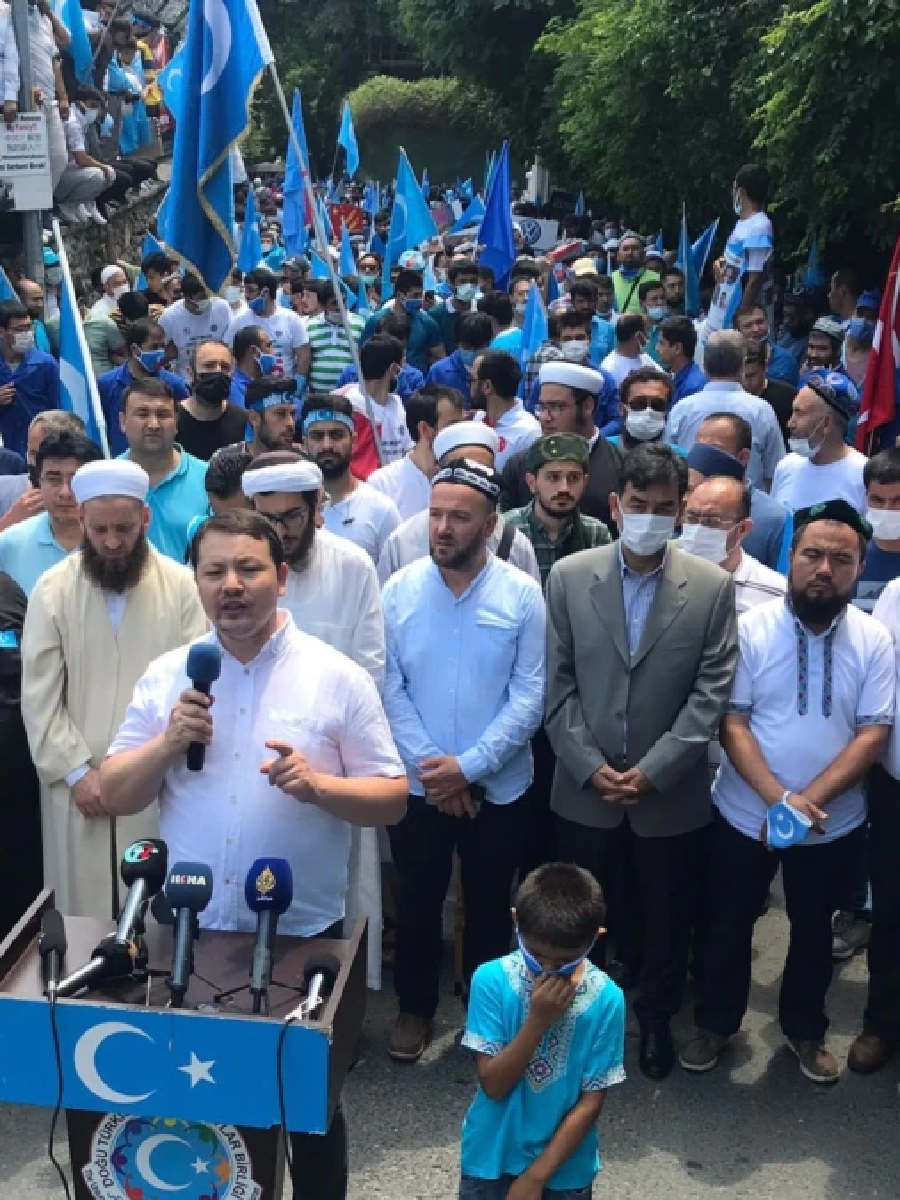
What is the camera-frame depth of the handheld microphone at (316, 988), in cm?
320.0
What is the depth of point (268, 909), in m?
3.277
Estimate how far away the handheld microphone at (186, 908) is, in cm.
321.1
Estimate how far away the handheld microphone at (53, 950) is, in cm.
326.7
